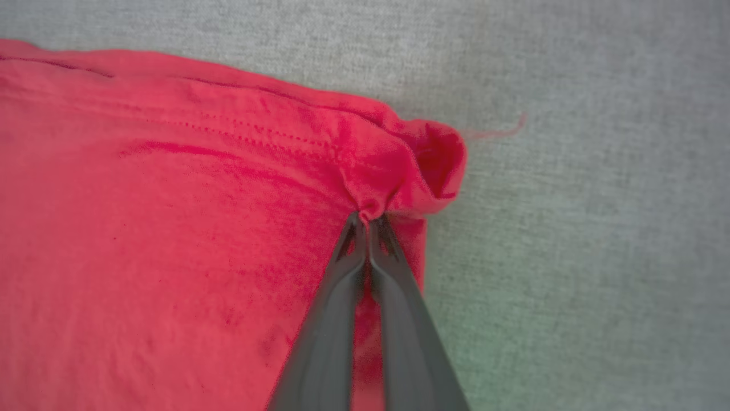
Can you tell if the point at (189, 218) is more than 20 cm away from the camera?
no
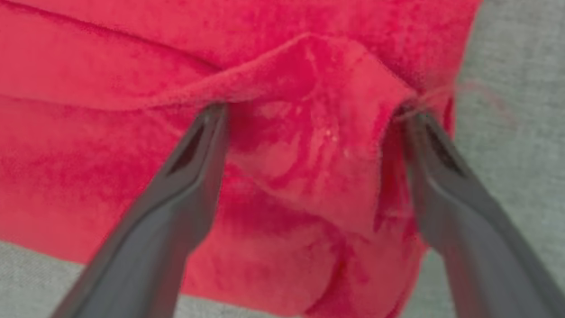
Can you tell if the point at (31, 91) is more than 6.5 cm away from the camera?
yes
